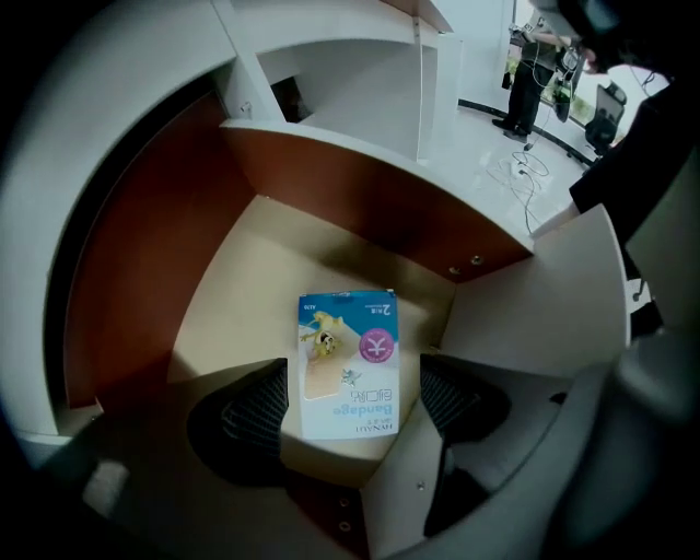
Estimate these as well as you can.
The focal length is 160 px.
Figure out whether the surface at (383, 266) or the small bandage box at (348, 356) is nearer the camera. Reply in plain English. It looks like the small bandage box at (348, 356) is nearer.
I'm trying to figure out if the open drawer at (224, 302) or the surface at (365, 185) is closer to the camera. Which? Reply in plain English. The surface at (365, 185) is closer to the camera.
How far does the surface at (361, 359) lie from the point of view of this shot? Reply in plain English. Its depth is about 14.0cm.
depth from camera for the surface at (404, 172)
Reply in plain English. Estimated at 8.9cm.
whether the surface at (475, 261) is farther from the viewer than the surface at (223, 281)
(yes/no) no
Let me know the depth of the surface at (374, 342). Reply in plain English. The surface at (374, 342) sits about 14.3cm away.
